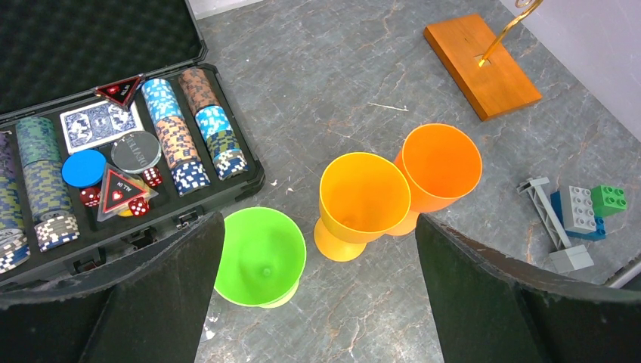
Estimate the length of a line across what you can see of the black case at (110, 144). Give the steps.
Actual size ≈ 28.9 cm
Endpoints: (12, 144), (248, 144)
Size in pixels = 248 − 12 = 236 px
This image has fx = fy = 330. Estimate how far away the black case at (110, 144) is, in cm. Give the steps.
Depth = focal length × actual size ÷ size in pixels = 330 × 28.9 ÷ 236 = 40.4 cm
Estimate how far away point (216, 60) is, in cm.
55.0
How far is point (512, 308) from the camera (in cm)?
7.4
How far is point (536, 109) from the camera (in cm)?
57.6
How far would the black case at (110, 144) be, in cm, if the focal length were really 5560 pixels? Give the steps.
Depth = focal length × actual size ÷ size in pixels = 5560 × 28.9 ÷ 236 = 680.9 cm
